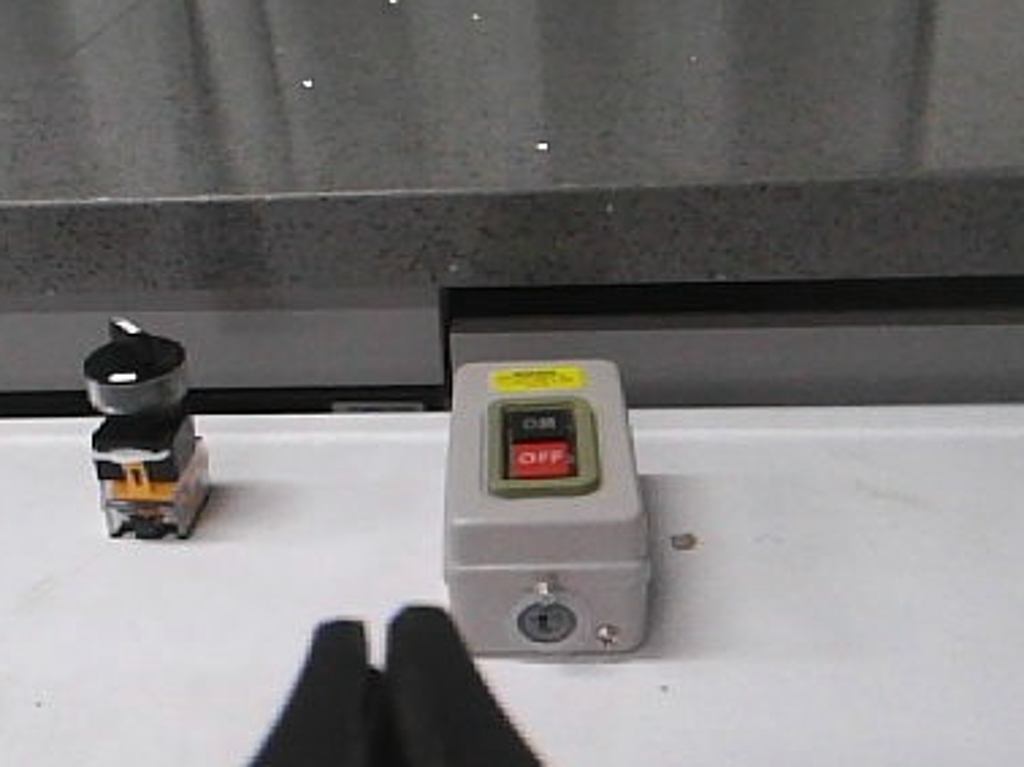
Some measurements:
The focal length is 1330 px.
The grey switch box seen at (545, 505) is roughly 56 mm across.
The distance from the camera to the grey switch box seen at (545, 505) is 381 mm.
